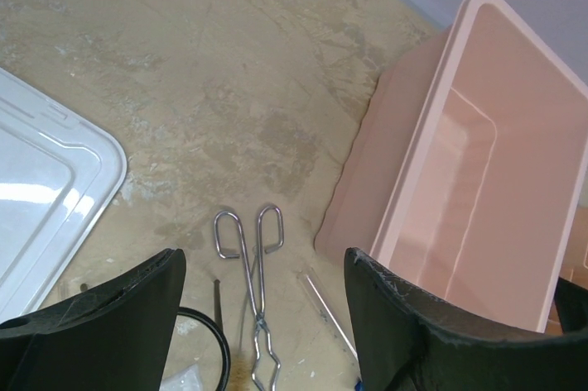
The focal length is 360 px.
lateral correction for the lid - Left.
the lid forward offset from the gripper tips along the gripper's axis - 12.7 cm.
